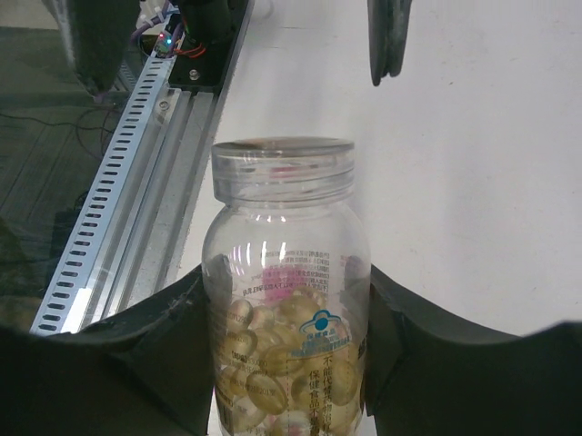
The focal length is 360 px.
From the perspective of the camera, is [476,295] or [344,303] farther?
[476,295]

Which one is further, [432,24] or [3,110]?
[3,110]

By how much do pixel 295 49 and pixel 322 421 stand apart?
1.531 ft

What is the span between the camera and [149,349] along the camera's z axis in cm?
6.7

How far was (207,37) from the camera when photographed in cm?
46.3

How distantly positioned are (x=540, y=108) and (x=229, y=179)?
45.5 cm

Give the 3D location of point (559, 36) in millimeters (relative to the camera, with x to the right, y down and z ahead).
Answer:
(344, -237, 452)

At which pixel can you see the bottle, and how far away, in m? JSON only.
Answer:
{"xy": [286, 272], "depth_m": 0.089}

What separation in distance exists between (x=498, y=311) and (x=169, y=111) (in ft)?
1.379

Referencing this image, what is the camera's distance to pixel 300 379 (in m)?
0.093

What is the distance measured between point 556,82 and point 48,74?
141.4 cm

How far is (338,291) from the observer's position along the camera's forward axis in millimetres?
93

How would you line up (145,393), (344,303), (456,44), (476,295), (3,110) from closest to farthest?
1. (145,393)
2. (344,303)
3. (476,295)
4. (456,44)
5. (3,110)

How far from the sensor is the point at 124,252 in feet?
1.184

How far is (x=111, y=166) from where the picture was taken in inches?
16.01

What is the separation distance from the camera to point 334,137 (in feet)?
1.322

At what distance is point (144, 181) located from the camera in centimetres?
39.6

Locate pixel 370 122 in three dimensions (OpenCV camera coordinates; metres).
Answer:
(0.091, -0.114, 0.410)
